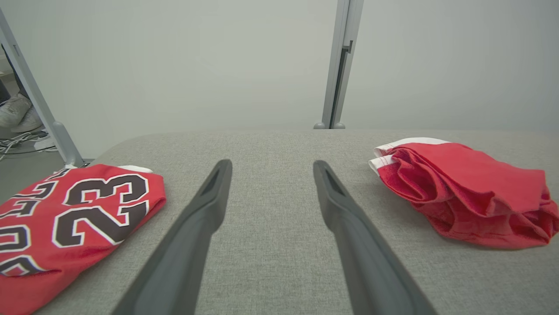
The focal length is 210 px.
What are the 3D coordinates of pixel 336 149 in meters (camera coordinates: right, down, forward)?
(0.096, -0.004, 0.365)

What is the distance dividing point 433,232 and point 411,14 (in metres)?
0.612

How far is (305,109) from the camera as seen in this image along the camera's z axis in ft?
2.369

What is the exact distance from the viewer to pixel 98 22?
1.890 feet

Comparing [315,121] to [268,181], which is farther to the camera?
[315,121]

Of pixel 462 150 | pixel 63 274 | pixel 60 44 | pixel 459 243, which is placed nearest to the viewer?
pixel 63 274

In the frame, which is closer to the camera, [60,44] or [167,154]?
[167,154]

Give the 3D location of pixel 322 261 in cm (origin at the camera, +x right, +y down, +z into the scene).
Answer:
(3.9, 10.2, 20.0)

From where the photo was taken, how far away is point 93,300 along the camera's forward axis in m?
0.173

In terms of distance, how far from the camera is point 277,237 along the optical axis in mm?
221

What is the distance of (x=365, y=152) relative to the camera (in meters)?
0.356

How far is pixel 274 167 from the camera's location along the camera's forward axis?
320 mm

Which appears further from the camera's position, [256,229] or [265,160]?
[265,160]

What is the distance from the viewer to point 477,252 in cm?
20.4

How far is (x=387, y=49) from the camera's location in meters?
0.621

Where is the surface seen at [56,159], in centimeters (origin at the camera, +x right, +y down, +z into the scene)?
(-102.1, 3.2, 93.4)

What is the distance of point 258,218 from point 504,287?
9.29 inches

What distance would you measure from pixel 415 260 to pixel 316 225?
0.318 ft

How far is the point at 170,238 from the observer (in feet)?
0.209

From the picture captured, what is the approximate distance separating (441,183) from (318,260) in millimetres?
134

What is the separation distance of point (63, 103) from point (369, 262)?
40.54 inches

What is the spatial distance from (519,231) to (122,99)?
0.948 meters

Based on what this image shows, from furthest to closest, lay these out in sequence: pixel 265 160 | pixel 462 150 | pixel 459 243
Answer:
pixel 265 160, pixel 462 150, pixel 459 243
